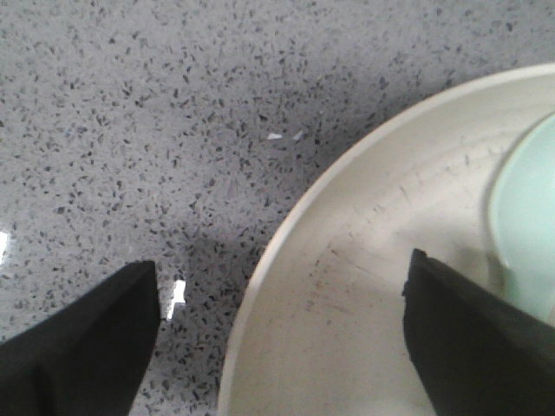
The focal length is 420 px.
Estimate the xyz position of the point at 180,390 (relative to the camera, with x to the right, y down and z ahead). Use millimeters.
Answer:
(-32, 67, 142)

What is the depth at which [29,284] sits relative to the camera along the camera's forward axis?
0.152 m

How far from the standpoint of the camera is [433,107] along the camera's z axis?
119 mm

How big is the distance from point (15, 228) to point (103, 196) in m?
0.035

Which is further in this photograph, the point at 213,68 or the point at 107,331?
the point at 213,68

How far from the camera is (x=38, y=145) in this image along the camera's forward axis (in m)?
0.158

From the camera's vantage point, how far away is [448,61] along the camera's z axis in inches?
5.75

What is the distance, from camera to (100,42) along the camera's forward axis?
160 millimetres

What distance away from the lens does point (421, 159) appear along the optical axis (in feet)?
0.435

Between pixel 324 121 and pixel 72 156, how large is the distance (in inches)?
3.62

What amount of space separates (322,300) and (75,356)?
0.276 feet

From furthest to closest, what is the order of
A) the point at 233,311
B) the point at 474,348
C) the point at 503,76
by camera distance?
the point at 233,311
the point at 503,76
the point at 474,348

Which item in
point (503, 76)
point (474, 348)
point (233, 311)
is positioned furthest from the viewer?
point (233, 311)

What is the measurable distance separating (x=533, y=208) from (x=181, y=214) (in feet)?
0.368

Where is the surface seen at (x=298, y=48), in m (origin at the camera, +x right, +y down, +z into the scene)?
(0.007, -0.050, 0.151)

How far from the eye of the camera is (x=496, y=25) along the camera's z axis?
0.478 feet

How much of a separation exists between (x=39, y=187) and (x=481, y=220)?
154 millimetres

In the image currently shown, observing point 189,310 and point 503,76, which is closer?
point 503,76

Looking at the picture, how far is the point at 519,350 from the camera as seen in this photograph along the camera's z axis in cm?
6.9

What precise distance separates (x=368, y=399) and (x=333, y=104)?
0.097 m

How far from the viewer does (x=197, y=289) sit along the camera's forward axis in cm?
14.5

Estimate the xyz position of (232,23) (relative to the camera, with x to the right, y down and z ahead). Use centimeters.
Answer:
(-1.6, -6.0, 15.5)

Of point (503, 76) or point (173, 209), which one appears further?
point (173, 209)
